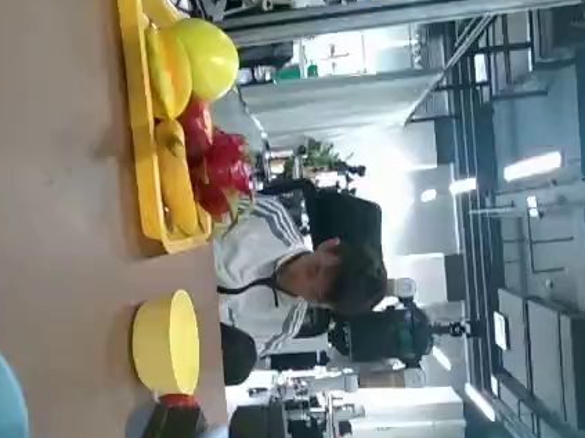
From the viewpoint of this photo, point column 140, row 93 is 60 cm away.
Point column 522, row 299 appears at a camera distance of 649 cm.
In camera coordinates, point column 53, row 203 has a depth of 42 cm.
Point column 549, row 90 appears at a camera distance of 634 cm.
